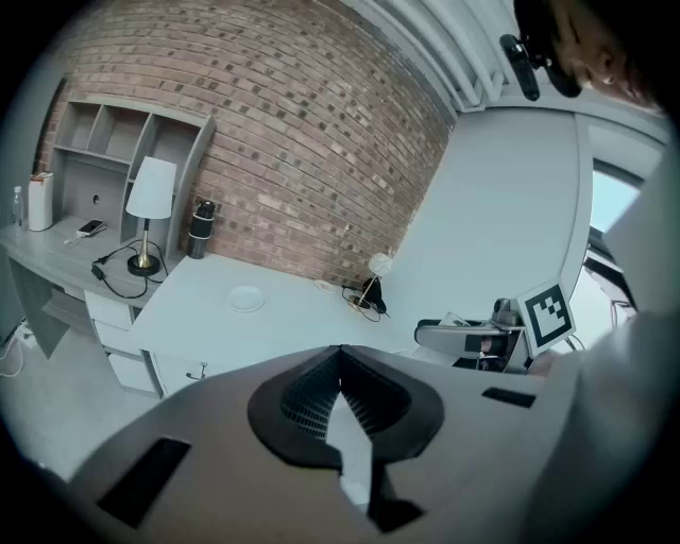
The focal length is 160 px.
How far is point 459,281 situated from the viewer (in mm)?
870

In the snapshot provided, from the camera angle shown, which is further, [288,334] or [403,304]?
[403,304]

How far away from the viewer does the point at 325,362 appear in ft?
0.285

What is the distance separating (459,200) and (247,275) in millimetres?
1430

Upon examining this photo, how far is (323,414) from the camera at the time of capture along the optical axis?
0.083m

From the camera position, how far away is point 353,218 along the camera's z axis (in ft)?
3.203

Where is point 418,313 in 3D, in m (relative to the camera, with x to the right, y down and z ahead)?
(0.560, 0.314, 1.029)

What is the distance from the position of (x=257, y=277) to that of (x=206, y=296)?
29.2cm

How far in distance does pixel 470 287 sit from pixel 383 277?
0.675m

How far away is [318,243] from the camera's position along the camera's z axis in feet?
3.108

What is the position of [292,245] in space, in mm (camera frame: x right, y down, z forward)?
(-253, -130, 882)

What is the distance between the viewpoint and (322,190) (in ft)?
2.684

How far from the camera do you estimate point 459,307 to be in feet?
2.733

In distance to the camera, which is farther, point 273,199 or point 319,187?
point 319,187

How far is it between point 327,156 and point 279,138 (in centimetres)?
25.9

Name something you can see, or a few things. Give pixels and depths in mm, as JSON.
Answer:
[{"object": "black bottle", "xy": [203, 228], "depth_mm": 542}, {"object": "dish", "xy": [247, 301], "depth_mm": 528}]

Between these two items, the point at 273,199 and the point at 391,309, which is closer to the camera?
the point at 273,199

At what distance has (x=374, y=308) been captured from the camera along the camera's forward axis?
1.022 metres
